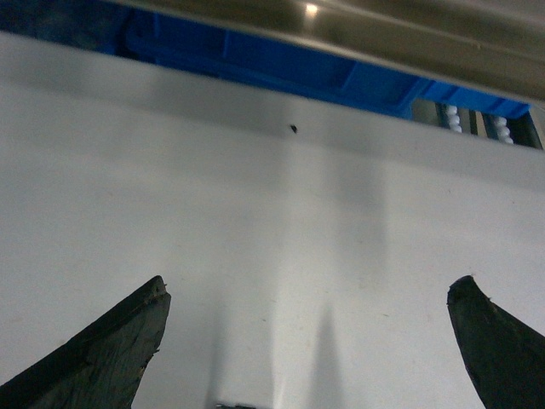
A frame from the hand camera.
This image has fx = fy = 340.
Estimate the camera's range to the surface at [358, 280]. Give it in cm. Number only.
19.0
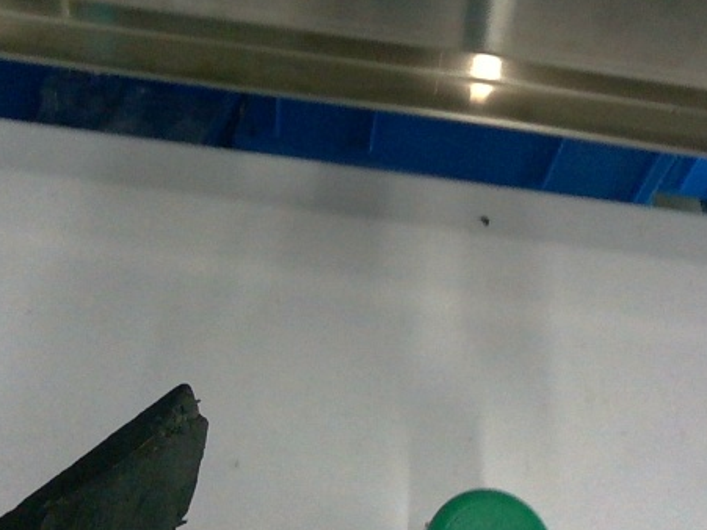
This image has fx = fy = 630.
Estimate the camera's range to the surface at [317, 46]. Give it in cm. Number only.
24.8
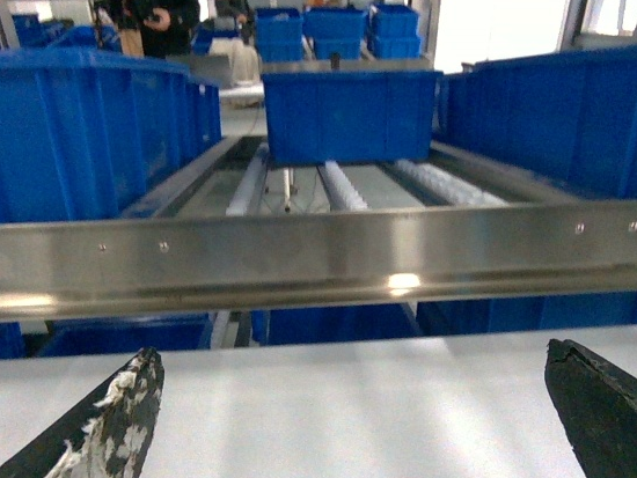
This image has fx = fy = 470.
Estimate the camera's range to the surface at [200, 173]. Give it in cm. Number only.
71.3
